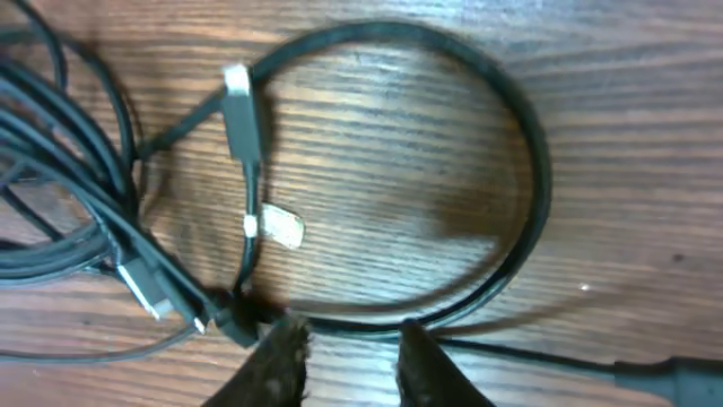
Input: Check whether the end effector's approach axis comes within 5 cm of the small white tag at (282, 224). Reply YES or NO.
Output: YES
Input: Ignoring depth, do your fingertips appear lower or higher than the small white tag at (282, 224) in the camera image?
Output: lower
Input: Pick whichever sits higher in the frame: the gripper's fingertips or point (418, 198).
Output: point (418, 198)
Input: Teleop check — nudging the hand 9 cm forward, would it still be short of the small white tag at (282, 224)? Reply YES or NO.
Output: NO
